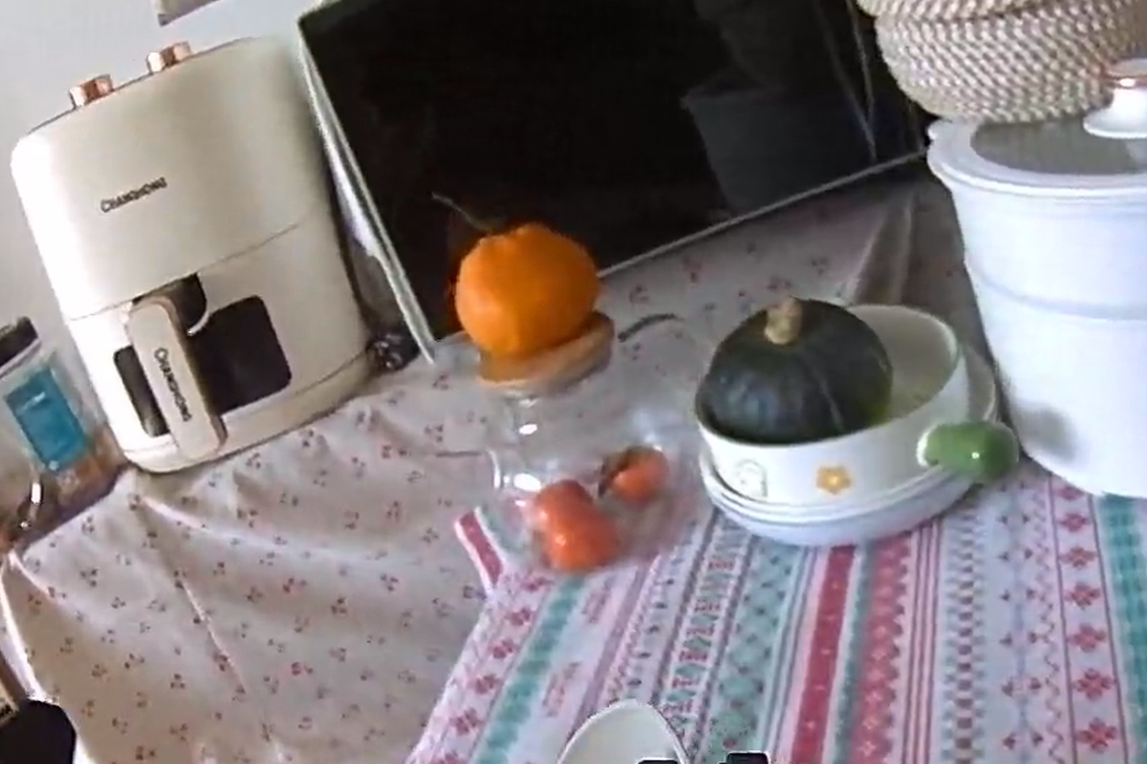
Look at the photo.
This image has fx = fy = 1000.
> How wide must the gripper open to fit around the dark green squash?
Roughly 99 millimetres.
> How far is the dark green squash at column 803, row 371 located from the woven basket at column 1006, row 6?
Close to 216 millimetres.
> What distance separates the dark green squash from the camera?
About 514 millimetres from the camera.
